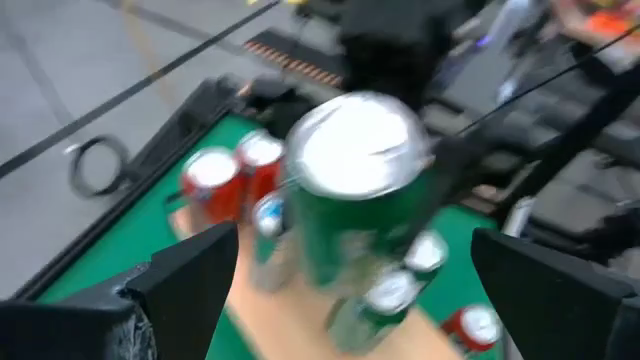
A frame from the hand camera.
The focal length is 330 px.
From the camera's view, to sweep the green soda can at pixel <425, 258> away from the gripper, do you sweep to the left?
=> no
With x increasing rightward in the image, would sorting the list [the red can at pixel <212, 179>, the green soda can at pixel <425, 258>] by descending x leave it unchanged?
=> no
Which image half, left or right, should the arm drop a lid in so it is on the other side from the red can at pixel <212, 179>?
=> right
